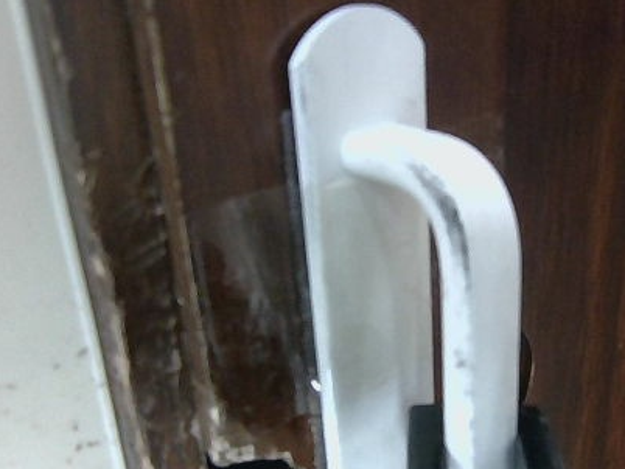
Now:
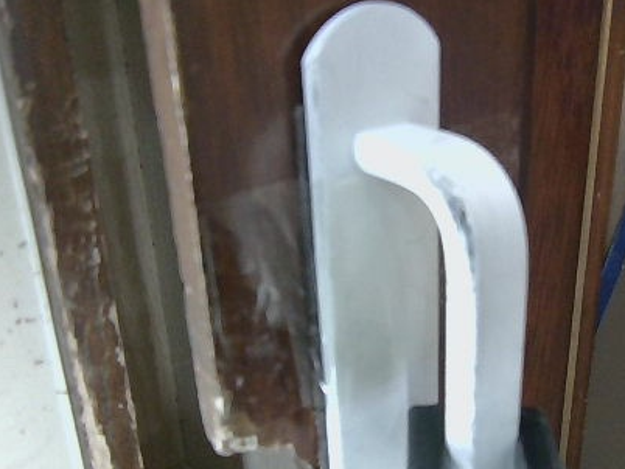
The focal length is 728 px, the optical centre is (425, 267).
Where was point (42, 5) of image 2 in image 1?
[107, 45]
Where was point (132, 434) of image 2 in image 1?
out of view
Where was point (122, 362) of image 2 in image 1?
out of view
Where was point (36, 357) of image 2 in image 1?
out of view
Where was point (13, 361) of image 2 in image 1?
out of view
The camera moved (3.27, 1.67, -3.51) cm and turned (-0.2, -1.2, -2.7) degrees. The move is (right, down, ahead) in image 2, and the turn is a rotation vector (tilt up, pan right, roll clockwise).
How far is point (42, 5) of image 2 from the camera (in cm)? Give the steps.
Match in image 1: (107, 45)
Lens distortion: small
Corrected for the turn = (107, 45) rotated by (0.2, 1.2, 2.7) degrees = (135, 30)
Shift in x = 135 − 42 = 93 px
Pixels from centre = 135 − 425 = -290 px
Depth = (focal length × move right − pixels from centre × move ahead) ÷ shift = (728 × 3.27 − (-290) × (-3.51)) ÷ 93 = (2380.56 − 1017.9) ÷ 93 = 1362.66 ÷ 93 = 14.7 cm
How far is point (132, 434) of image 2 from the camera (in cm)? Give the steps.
Match in image 1: out of view, so can't triangulate
Depth ≈ 18.6 cm
